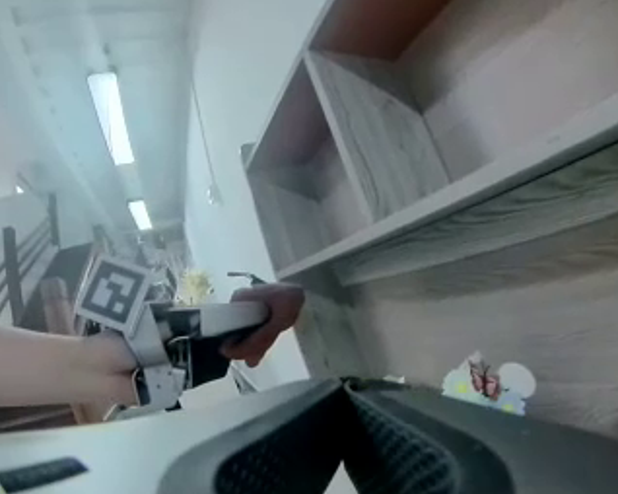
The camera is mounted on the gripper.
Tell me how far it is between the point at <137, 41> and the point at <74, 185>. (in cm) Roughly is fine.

About 208 cm apart.

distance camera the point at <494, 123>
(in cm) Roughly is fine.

Its depth is about 25 cm.

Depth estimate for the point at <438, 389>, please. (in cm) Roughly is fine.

The point at <438, 389> sits about 41 cm away.

